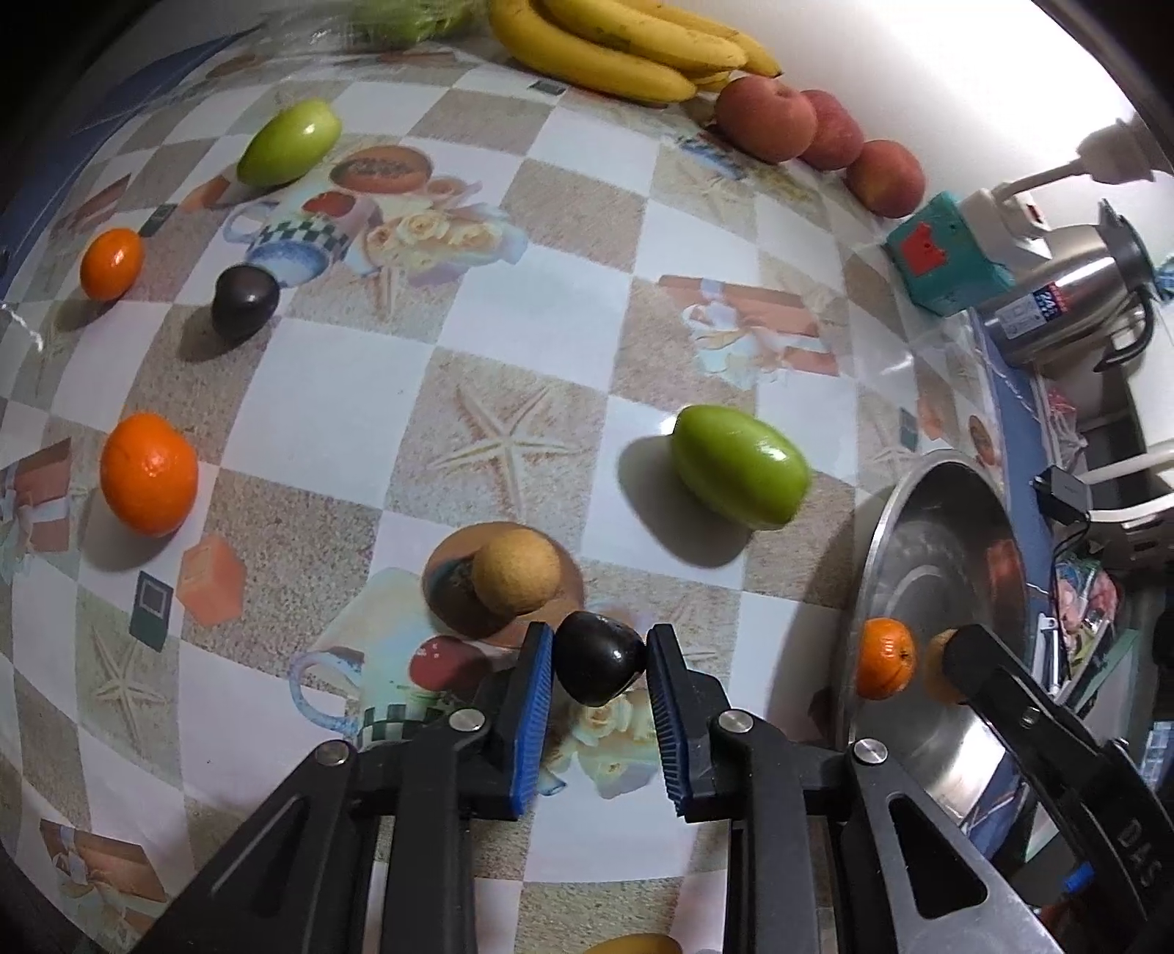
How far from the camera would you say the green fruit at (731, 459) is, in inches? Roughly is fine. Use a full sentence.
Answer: The green fruit at (731, 459) sits 6 inches from the camera.
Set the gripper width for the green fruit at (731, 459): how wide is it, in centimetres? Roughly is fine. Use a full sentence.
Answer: The estimated width of the green fruit at (731, 459) is 4 centimetres.
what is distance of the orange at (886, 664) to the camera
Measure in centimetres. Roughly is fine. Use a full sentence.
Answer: The estimated depth of the orange at (886, 664) from the camera is 16 centimetres.
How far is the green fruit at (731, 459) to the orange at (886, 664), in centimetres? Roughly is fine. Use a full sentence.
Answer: The green fruit at (731, 459) and the orange at (886, 664) are 11 centimetres apart.
